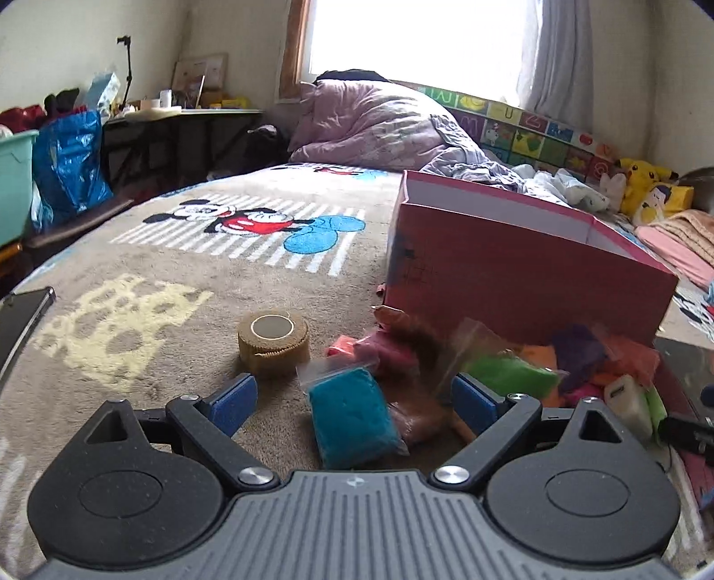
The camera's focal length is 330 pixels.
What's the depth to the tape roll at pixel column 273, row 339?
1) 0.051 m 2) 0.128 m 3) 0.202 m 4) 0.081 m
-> 3)
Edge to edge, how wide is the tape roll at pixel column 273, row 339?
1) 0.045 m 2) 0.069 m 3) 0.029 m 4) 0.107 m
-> 1)
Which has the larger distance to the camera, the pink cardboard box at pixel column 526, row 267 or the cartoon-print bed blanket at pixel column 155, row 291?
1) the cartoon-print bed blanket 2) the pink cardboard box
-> 1)
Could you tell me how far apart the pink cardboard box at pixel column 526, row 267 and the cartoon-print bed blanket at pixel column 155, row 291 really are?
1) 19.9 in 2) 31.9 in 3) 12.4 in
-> 3)
